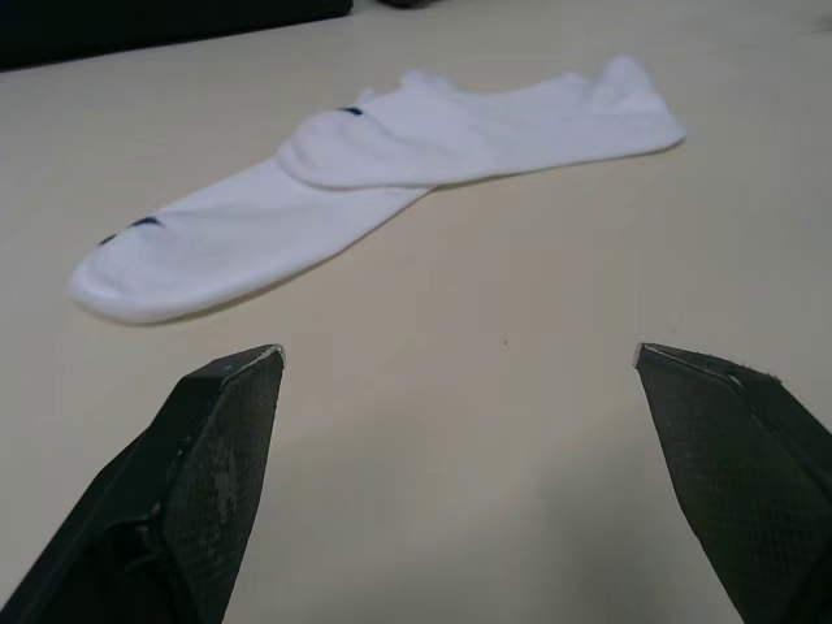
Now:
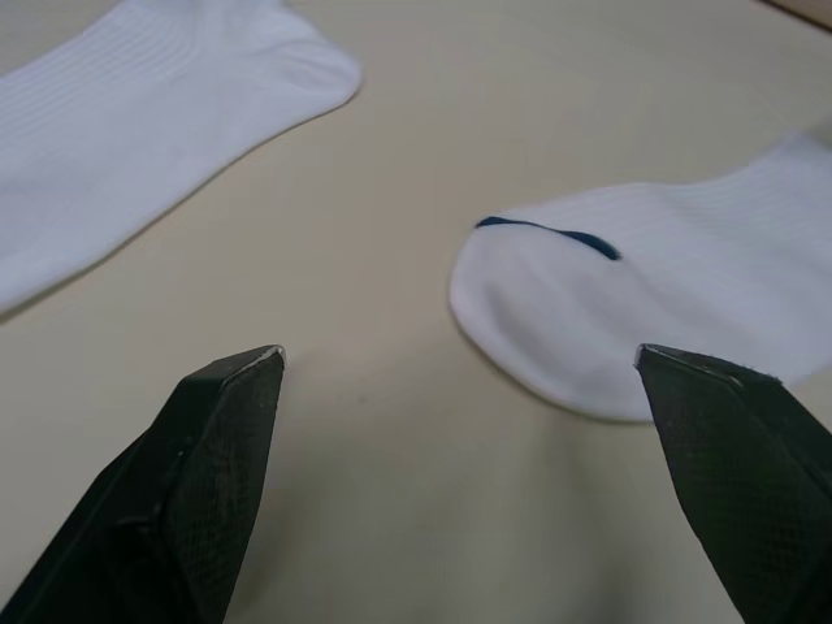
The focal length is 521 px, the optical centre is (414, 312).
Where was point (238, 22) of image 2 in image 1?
[432, 107]
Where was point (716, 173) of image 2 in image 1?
out of view
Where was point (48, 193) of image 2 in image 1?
[312, 213]
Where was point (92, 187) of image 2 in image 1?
[337, 211]
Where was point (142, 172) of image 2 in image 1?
[367, 202]
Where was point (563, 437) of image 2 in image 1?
hidden
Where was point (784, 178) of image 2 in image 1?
out of view
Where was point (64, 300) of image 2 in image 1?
[321, 273]
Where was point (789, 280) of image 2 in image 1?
out of view
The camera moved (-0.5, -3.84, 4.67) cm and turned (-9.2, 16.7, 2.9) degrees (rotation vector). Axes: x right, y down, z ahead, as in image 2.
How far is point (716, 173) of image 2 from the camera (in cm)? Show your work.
In image 1: out of view, so can't triangulate
Depth by eye ≈ 20.6 cm
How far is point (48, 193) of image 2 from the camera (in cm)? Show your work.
In image 1: (312, 213)
Lens distortion: small
Corrected for the turn = (312, 213) rotated by (9.2, -16.7, -2.9) degrees = (121, 116)
Disparity in y = 116 - 193 = -77 px
Pixels from centre = 116 - 312 = -196 px
Depth = (focal length · move down - pixels from centre · move ahead) / disparity = (521 · (-3.84) - (-196) · 4.67) / (-77) = (-2000.64 - (-915.32)) / (-77) = -1085.32 / (-77) = 14.1 cm
